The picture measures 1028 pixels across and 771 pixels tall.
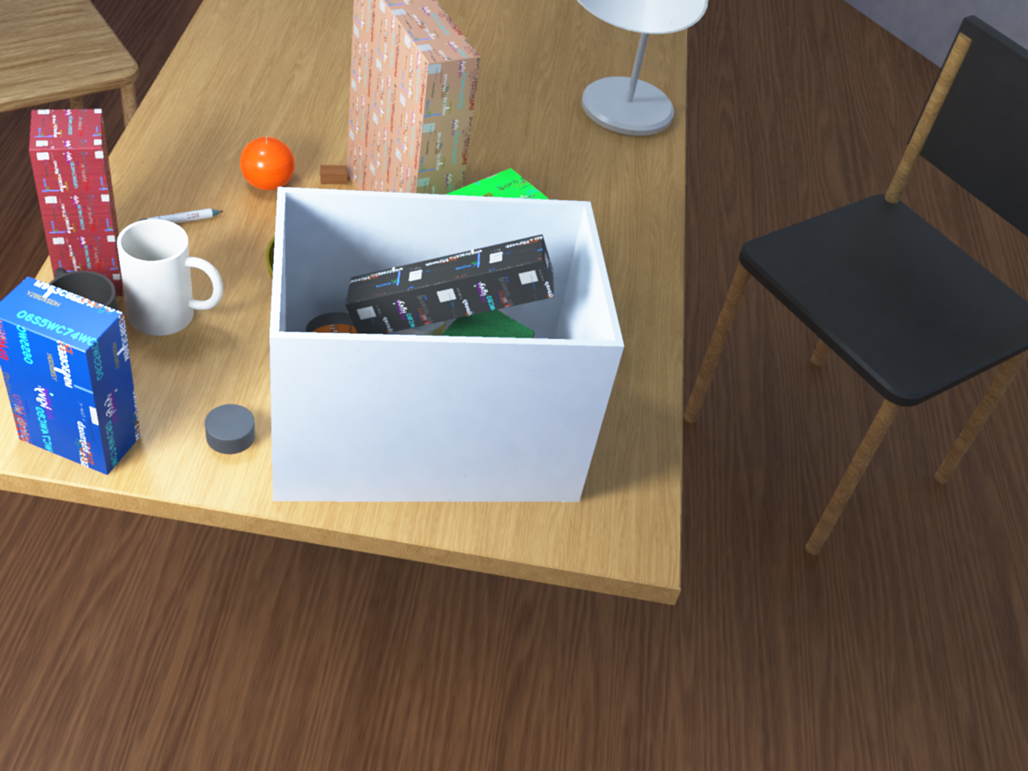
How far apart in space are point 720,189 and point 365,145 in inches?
71.74

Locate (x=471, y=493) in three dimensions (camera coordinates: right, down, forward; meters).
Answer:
(-0.041, 0.106, 1.145)

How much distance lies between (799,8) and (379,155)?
284.4 centimetres

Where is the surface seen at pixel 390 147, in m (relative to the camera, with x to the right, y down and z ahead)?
(-0.139, -0.267, 1.320)

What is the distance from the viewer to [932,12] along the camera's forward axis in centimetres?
362.5

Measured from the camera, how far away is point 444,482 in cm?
112.8

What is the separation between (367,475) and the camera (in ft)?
3.637

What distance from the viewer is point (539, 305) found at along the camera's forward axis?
1236mm

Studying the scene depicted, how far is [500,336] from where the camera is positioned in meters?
1.135

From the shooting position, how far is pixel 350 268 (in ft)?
3.846

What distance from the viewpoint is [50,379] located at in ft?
3.418

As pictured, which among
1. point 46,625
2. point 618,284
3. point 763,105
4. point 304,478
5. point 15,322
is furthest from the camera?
point 763,105

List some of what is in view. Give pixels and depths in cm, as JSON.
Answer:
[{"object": "mug", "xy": [161, 282], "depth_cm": 119.7}, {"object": "cylinder", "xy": [230, 428], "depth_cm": 114.6}]

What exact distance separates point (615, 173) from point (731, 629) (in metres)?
0.952

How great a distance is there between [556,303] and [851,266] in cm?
109.0

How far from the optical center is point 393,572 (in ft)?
6.922

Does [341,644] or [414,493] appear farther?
[341,644]

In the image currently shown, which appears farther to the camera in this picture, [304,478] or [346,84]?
[346,84]
